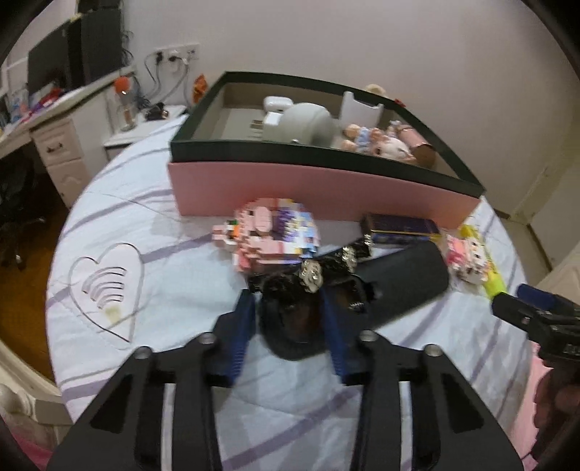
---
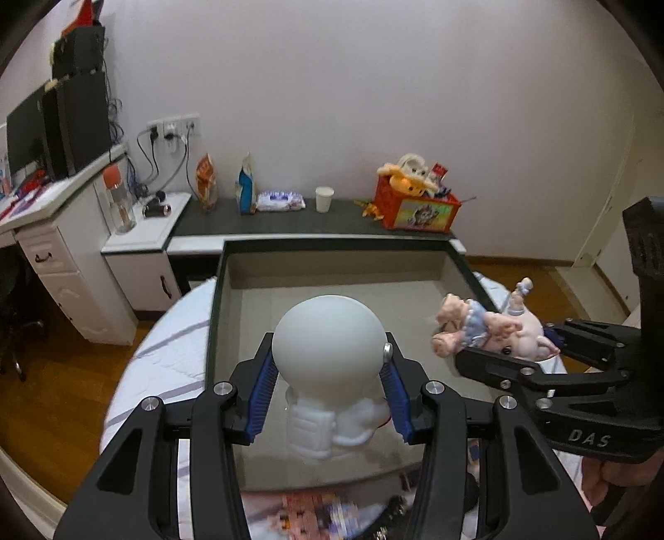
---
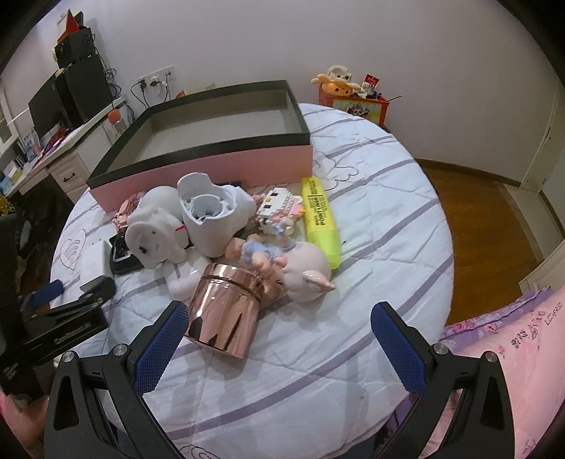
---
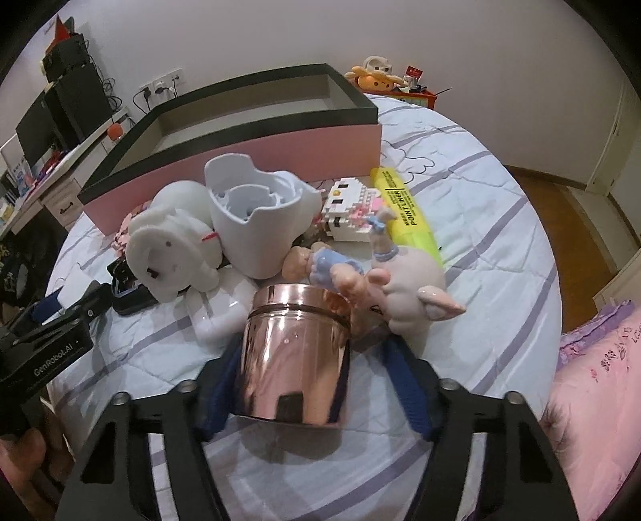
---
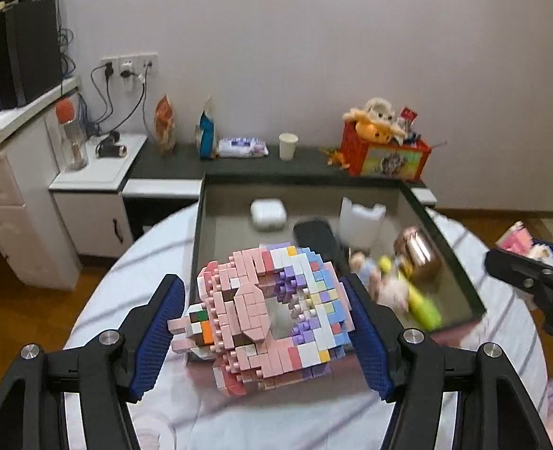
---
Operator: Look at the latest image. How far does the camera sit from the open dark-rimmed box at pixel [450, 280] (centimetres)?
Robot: ~29.0 centimeters.
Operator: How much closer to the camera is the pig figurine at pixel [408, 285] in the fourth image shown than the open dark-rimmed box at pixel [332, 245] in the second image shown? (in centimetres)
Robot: 19.5 centimeters.
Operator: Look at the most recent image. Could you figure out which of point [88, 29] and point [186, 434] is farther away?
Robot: Point [88, 29].
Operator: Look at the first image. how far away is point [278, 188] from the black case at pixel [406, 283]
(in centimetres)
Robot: ~10.7 centimeters.
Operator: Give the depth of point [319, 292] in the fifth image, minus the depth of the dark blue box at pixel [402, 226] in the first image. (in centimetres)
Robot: -6.9 centimeters.
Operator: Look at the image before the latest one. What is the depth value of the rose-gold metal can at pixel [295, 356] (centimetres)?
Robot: ~8.4 centimeters.
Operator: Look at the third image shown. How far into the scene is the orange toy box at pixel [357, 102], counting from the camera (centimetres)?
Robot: ~82.5 centimeters.
